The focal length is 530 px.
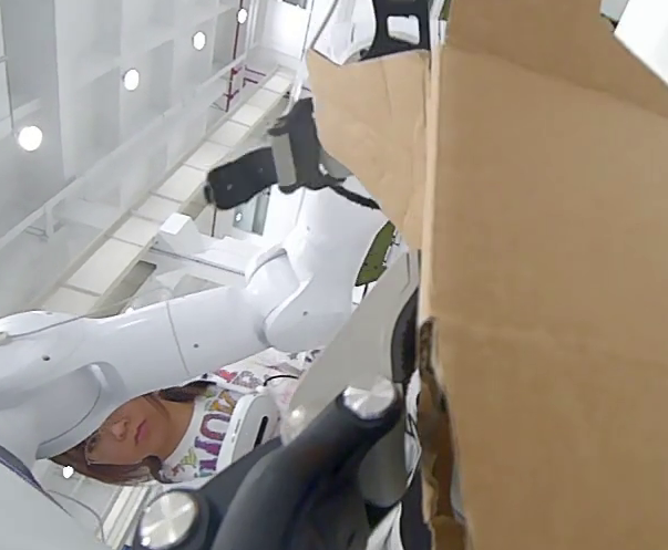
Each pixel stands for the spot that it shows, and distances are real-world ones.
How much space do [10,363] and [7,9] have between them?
528.7cm

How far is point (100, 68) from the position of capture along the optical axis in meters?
5.201

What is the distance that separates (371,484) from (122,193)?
250.26 inches

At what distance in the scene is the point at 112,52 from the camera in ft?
17.219

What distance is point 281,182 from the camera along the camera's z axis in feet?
0.873

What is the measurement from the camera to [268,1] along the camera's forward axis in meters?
6.220

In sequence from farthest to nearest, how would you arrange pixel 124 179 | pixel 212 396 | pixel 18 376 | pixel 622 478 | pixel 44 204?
pixel 124 179
pixel 44 204
pixel 212 396
pixel 18 376
pixel 622 478

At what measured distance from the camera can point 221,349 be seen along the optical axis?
1.960 ft

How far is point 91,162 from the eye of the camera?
220.69 inches

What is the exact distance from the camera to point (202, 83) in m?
6.521

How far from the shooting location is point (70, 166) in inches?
212.99

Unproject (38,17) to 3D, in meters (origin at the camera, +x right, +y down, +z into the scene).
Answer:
(-2.414, -2.124, 4.656)

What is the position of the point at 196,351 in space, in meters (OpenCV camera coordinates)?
(-0.139, 0.076, 0.591)

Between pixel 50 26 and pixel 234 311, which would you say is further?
pixel 50 26

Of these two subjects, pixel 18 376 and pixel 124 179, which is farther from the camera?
pixel 124 179

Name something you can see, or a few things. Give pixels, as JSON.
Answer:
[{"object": "carton", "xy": [644, 372]}]

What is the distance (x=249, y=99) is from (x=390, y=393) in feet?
23.115

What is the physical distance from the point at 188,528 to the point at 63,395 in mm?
561
